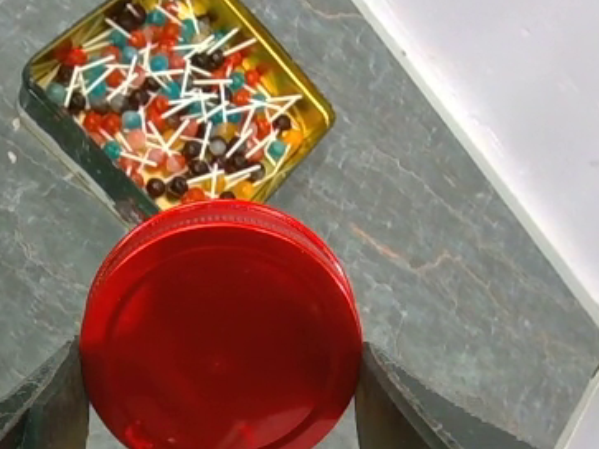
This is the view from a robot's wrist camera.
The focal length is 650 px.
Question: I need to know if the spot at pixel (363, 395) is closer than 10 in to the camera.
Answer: yes

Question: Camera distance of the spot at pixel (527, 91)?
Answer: That's 61.7 cm.

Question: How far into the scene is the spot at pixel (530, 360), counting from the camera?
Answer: Roughly 62.7 cm from the viewpoint.

